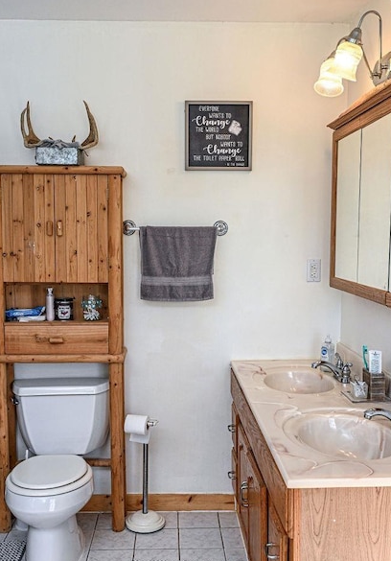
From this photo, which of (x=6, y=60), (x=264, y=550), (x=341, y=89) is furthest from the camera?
(x=6, y=60)

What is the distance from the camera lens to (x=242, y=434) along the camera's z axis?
8.46ft

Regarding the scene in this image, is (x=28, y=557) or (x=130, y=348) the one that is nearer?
(x=28, y=557)

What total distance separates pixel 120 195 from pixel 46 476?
4.21 feet

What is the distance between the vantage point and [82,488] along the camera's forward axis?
2498 millimetres

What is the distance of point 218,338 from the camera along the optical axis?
3038 mm

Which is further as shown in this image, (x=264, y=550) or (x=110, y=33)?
(x=110, y=33)

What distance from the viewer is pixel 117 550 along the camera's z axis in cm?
268

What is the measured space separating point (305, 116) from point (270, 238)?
605 millimetres

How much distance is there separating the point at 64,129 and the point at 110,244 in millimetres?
626

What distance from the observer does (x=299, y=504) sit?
5.18ft

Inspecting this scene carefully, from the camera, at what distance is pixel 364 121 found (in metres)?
2.41

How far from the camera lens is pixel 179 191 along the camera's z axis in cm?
299

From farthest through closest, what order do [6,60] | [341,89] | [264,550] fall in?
[6,60], [341,89], [264,550]

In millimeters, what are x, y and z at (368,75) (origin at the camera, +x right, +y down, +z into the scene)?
(746, -881, 2690)

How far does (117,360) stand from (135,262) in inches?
19.8

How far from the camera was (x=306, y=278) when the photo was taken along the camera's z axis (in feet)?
9.98

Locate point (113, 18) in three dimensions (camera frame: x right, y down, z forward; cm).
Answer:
(-38, -121, 290)

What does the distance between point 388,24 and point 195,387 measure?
71.5 inches

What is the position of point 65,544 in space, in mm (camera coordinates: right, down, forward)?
(-558, 1132, 2503)

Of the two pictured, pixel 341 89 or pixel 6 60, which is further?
pixel 6 60

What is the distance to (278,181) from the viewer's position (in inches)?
118

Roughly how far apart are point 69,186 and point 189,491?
1.65m
